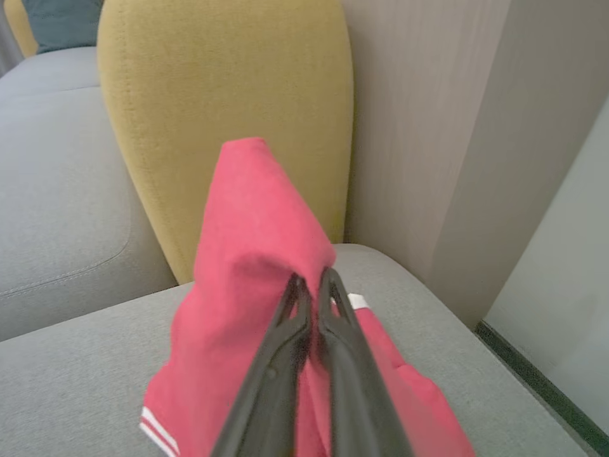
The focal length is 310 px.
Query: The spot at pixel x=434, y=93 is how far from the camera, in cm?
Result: 32.7 cm
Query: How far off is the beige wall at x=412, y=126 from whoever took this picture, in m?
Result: 0.367 m
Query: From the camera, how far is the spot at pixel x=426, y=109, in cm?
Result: 34.1 cm
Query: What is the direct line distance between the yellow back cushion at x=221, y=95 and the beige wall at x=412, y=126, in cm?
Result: 21.6 cm
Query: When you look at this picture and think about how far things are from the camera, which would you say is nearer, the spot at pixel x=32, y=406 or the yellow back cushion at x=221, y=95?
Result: The spot at pixel x=32, y=406
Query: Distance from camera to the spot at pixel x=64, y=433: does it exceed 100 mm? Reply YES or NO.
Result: YES
